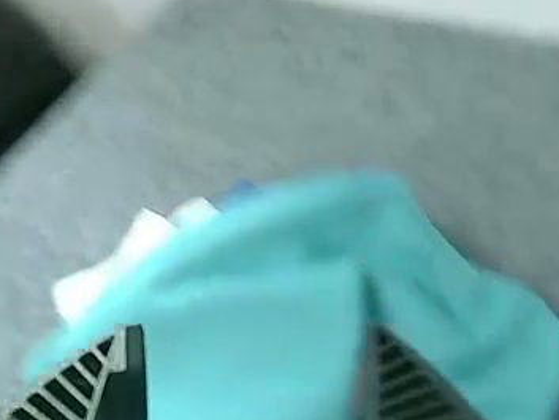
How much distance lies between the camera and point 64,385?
107 millimetres

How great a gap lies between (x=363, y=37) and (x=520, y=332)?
30.5 centimetres

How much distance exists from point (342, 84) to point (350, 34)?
0.060 metres

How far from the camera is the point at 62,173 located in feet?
1.737

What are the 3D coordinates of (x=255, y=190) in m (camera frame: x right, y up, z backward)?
(-0.016, 0.013, -0.491)

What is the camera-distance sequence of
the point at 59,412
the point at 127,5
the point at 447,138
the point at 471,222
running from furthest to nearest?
the point at 127,5 → the point at 447,138 → the point at 471,222 → the point at 59,412

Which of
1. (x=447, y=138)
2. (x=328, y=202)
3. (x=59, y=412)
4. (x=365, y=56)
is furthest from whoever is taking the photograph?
(x=365, y=56)

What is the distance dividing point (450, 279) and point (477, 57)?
0.252 meters

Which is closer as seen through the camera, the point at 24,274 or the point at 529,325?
the point at 529,325

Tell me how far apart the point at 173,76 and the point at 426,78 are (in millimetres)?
198

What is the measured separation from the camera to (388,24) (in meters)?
0.585

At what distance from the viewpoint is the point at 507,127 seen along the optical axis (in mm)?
500

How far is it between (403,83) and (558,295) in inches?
7.74

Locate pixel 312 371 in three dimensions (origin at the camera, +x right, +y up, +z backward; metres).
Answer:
(0.013, -0.065, -0.289)

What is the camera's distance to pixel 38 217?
503 millimetres

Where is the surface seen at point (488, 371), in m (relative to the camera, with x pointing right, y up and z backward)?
(0.094, -0.074, -0.340)

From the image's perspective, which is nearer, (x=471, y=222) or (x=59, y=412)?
(x=59, y=412)

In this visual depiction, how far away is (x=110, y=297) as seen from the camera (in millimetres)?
304

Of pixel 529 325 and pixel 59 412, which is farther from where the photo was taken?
pixel 529 325

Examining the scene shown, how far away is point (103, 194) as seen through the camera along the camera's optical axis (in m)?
0.511

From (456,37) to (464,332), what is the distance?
29.7cm

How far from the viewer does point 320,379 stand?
0.288m

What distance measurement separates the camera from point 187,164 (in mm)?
518
